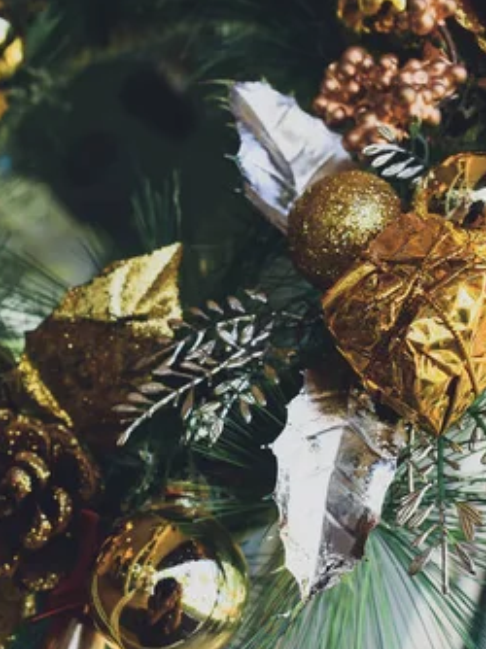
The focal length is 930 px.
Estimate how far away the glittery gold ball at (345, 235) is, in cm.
33.7
